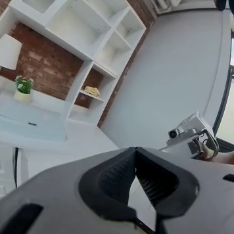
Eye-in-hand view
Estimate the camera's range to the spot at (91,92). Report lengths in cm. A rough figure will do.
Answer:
It's roughly 82 centimeters from the lens.
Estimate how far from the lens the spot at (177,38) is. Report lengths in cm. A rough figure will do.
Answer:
Maybe 81 centimeters.
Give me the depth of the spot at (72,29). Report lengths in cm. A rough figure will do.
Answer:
It's roughly 65 centimeters from the lens.
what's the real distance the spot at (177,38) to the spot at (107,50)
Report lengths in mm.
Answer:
The distance is about 875 millimeters.
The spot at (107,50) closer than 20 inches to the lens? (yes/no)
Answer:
No
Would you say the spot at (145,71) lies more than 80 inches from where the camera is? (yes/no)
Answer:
No
